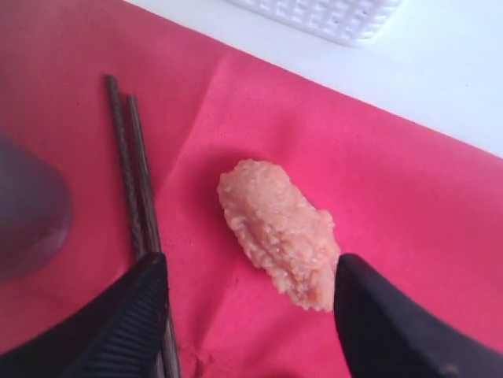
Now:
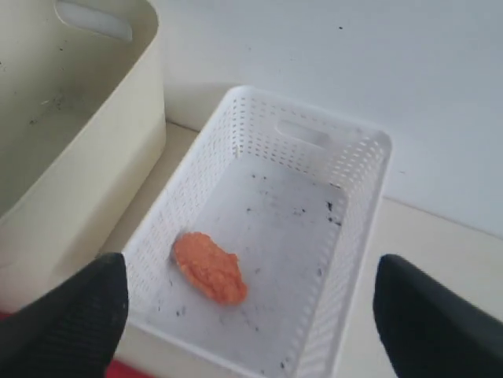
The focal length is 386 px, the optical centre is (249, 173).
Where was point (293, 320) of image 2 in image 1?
out of view
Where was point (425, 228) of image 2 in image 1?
out of view
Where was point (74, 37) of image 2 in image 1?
out of view
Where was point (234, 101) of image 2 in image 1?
out of view
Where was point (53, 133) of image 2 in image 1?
out of view
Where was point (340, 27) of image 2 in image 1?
out of view
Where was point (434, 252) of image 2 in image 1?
out of view
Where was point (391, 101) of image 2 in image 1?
out of view
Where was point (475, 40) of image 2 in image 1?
out of view
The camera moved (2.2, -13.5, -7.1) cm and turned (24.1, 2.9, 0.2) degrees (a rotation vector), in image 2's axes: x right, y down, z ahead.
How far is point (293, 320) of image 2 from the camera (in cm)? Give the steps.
Match in image 1: out of view, so can't triangulate
Estimated depth ~ 31.2 cm
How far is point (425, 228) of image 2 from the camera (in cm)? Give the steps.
Match in image 1: out of view, so can't triangulate
Estimated depth ~ 37.3 cm
